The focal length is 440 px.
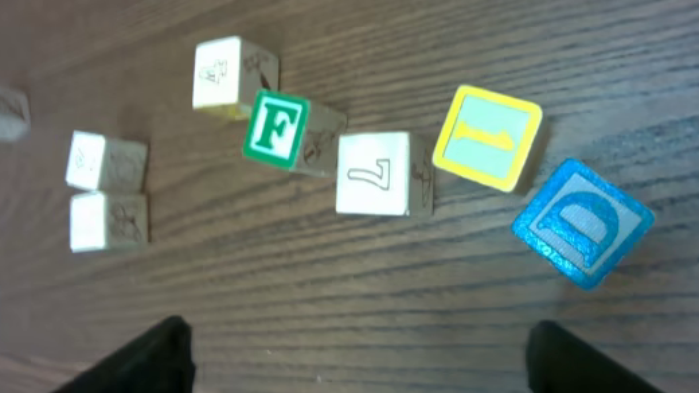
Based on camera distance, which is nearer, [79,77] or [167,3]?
[167,3]

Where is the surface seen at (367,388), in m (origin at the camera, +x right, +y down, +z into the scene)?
(0.008, 0.083, 0.192)

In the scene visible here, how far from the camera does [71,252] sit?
310mm

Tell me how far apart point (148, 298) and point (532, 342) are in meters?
0.237

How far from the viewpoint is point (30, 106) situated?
351 millimetres

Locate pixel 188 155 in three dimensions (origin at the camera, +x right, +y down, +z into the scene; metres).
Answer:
(-0.093, -0.024, 0.257)

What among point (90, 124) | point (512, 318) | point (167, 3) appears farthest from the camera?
point (90, 124)

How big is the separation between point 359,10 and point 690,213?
6.21 inches

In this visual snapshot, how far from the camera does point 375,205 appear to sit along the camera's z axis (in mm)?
160

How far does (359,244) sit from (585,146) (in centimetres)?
10.0

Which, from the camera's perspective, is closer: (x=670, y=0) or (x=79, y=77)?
(x=670, y=0)

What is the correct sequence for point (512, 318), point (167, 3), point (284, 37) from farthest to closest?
1. point (167, 3)
2. point (284, 37)
3. point (512, 318)

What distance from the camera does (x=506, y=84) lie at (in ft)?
0.552

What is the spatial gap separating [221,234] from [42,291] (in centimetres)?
18.0

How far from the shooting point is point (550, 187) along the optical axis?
0.130m

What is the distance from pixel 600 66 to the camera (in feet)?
0.497

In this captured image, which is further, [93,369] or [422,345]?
[422,345]

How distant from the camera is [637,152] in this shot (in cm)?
14.5

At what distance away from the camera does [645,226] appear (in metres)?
0.118

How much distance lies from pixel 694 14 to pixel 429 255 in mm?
127

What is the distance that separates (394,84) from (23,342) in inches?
13.15

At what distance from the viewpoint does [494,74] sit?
0.171m

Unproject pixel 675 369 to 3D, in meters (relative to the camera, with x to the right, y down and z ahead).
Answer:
(0.106, 0.056, 0.137)
